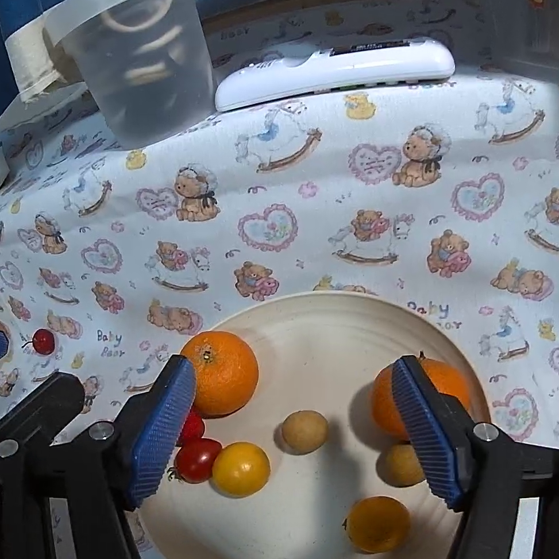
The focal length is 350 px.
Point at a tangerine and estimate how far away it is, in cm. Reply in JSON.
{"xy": [225, 363], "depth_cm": 18.8}
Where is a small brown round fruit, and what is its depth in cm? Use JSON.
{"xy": [305, 428], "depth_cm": 16.3}
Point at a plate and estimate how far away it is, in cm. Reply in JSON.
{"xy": [273, 553], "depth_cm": 13.3}
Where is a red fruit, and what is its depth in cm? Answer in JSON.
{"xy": [193, 462], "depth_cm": 16.4}
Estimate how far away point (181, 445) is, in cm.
17.7
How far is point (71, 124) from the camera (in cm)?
28.0
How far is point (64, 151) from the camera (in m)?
0.278
